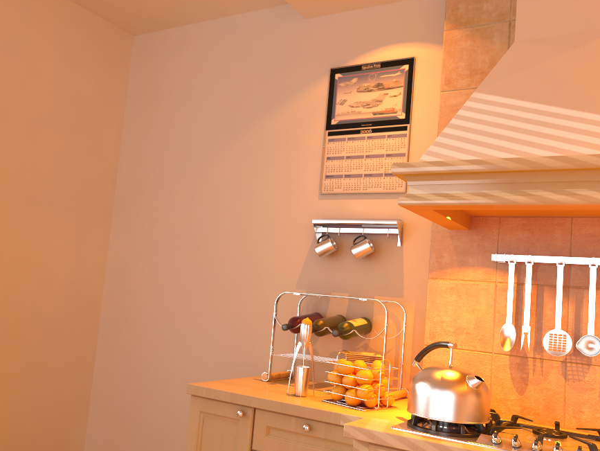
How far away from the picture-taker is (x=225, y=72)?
128 inches

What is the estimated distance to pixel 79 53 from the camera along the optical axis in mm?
3315

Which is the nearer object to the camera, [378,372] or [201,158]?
[378,372]

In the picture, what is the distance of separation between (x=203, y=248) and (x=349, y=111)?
3.33 ft

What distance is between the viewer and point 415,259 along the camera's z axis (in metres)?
2.58

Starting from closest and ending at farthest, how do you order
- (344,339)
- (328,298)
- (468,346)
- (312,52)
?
(468,346) < (344,339) < (328,298) < (312,52)

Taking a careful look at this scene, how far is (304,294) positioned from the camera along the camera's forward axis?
255 centimetres

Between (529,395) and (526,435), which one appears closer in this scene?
(526,435)

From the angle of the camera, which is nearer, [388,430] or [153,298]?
[388,430]

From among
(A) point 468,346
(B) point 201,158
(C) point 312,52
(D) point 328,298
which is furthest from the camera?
(B) point 201,158

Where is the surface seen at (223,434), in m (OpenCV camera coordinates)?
(-0.28, 0.76, 2.22)

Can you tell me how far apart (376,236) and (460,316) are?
0.55 meters

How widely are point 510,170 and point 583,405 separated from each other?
884mm

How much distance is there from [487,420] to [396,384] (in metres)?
0.76

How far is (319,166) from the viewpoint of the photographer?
288 cm

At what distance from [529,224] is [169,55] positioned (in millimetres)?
2221

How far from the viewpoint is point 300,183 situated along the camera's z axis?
292 cm

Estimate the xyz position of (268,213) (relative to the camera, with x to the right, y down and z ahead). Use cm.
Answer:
(-16, -6, 298)

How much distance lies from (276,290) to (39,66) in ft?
5.45

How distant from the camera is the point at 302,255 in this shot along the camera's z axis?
9.35ft

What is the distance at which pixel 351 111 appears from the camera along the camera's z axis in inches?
112

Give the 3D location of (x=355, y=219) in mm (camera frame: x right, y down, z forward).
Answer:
(239, -24, 2665)

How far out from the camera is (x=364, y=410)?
2052 millimetres
